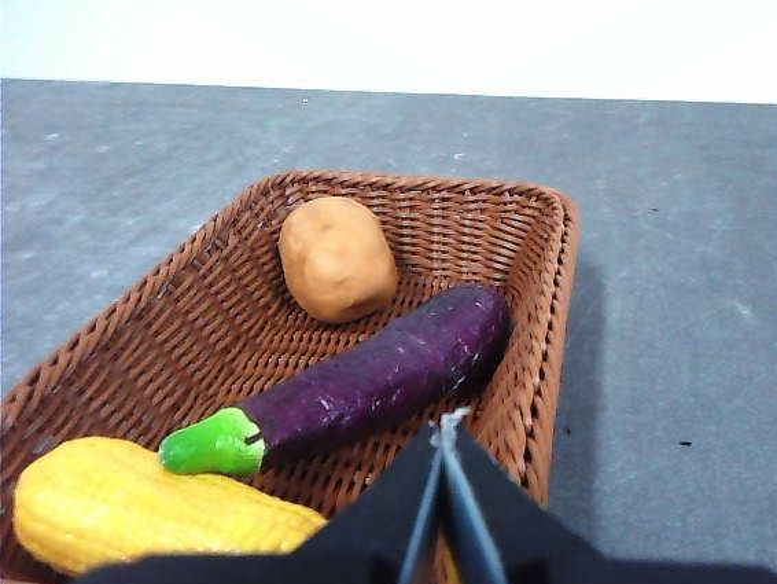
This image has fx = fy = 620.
Prompt: Of the two, the brown wicker basket at pixel (164, 320) and the yellow corn at pixel (139, 503), which one is farther back?
Response: the brown wicker basket

Prompt: Across, is the purple eggplant at pixel (369, 379) bigger than 0.01 m? Return a boolean.
Response: true

Prompt: Need depth of the purple eggplant at pixel (369, 379) from the camera.
Response: 0.243 m

Prompt: I'm curious how wide the brown potato at pixel (339, 260) is.
Response: 0.055 m

